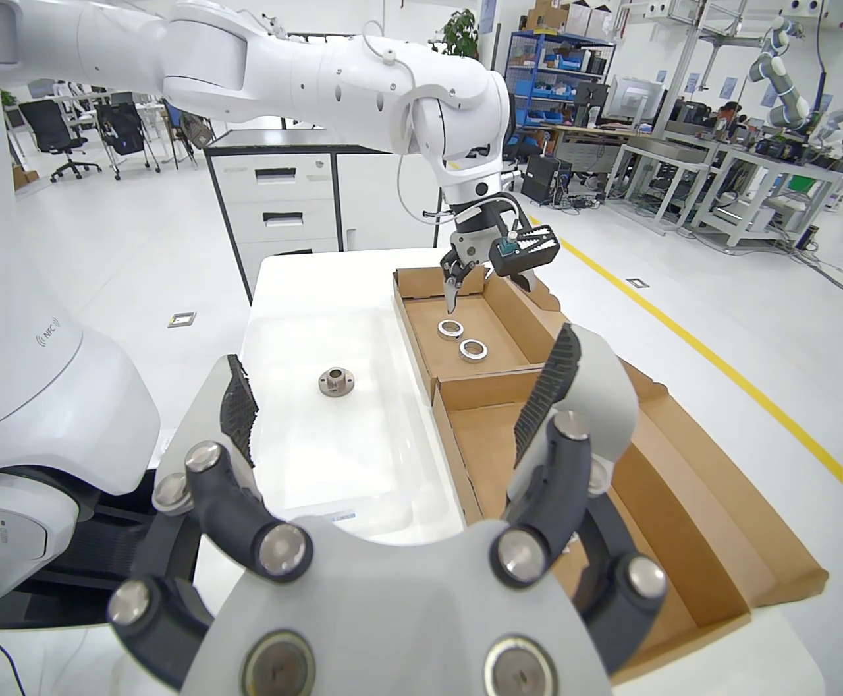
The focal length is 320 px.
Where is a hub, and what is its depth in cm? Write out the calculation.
Position in the image: (337, 381)
Edge pixels: (318, 382), (354, 382)
Apparent size = 354 - 318 = 36 px
True size: about 5.6 cm
Distance from the camera = focal length * true size / apparent size = 320 * 5.6 / 36 = 49.8 cm
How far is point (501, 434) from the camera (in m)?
0.453
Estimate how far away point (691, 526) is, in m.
0.302
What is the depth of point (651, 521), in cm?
34.1
